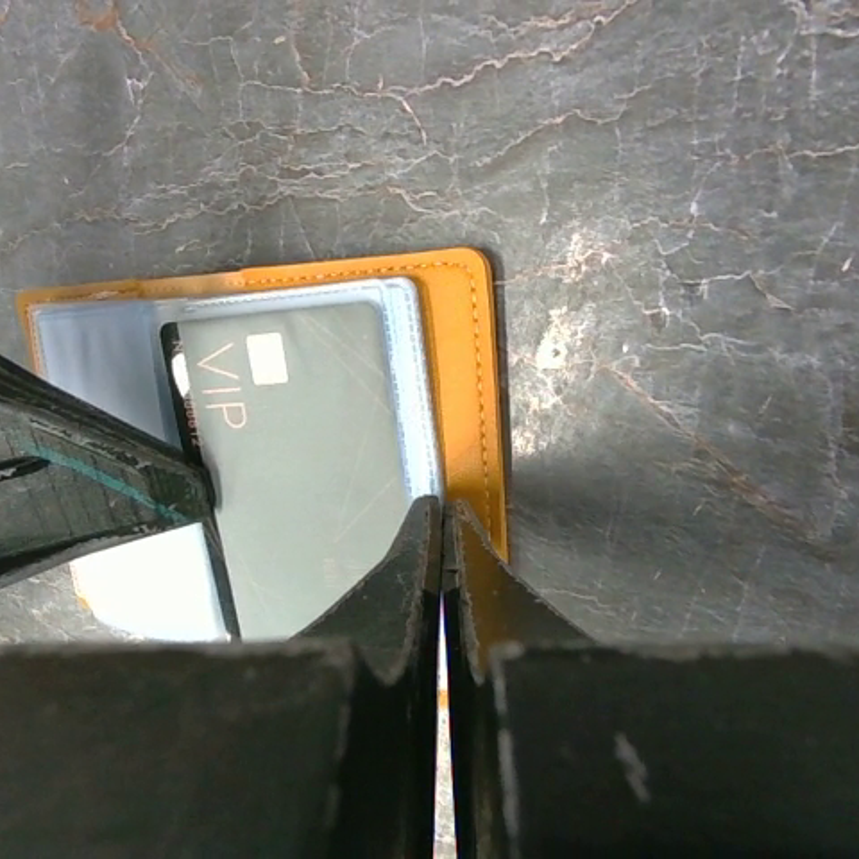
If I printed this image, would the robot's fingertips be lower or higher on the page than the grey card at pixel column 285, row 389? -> Lower
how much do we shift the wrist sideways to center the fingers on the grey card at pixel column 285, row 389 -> Left by 3.5 centimeters
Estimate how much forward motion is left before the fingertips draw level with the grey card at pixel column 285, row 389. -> Approx. 2.8 centimeters
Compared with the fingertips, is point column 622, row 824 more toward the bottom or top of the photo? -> Bottom
